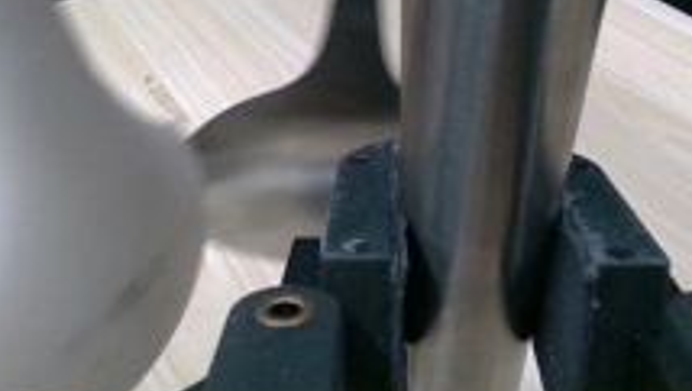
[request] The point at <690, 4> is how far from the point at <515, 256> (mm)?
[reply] about 1372 millimetres
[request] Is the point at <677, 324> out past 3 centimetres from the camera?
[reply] yep
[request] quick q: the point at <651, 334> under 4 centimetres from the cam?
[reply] nope
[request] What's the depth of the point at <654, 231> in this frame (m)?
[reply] about 0.300 metres
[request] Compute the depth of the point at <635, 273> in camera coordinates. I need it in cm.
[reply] about 7.0 centimetres
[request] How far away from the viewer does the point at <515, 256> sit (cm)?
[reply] about 7.7 centimetres
